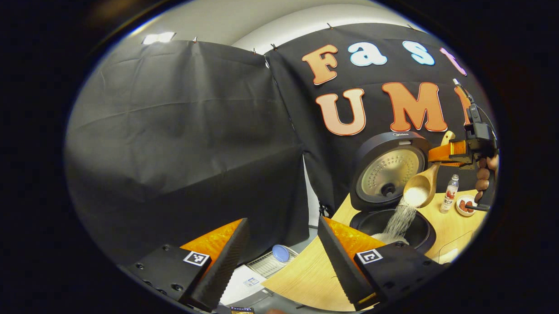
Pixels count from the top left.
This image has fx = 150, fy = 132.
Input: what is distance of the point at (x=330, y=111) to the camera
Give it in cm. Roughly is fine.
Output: around 86 cm
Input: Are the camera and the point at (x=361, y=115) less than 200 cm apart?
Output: yes
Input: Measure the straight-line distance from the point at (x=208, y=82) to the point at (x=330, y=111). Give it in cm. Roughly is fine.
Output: around 75 cm
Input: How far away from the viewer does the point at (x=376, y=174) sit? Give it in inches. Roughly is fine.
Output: around 12 in
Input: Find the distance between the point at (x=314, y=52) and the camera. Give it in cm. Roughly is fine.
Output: around 76 cm
